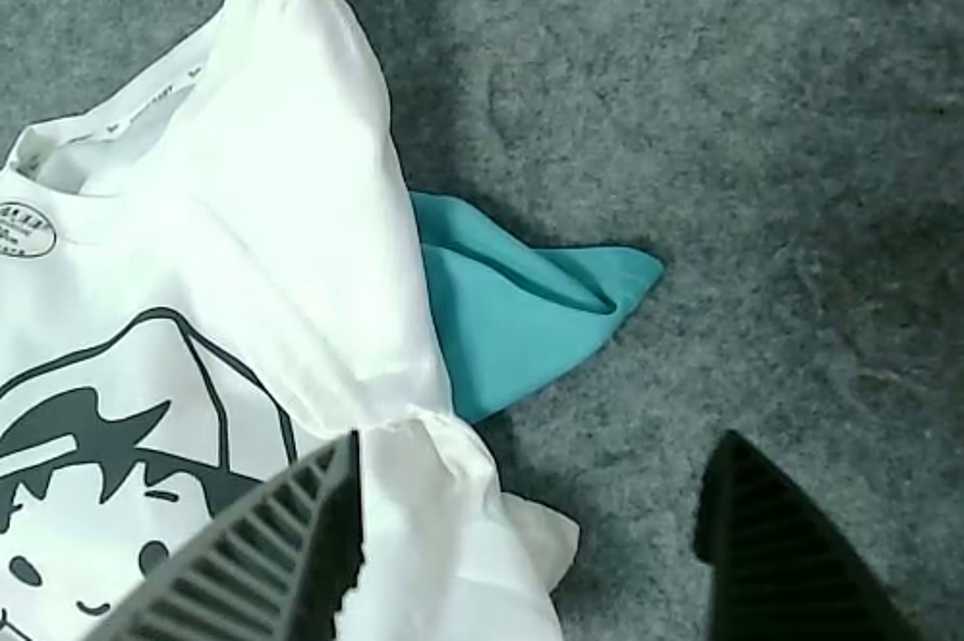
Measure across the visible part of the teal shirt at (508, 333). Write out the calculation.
True size ≈ 5.8 cm
Endpoints: (485, 417), (533, 248)
Apparent size = sqrt((533 - 485)^2 + (417 - 248)^2) = 176 px
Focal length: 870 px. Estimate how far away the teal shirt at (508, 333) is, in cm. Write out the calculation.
Distance from the camera = focal length * true size / apparent size = 870 * 5.8 / 176 = 28.7 cm
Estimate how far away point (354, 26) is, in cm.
27.7
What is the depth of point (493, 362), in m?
0.284
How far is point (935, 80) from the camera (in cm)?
26.7
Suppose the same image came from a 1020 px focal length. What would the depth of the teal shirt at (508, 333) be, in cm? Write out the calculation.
Distance from the camera = focal length * true size / apparent size = 1020 * 5.8 / 176 = 33.6 cm
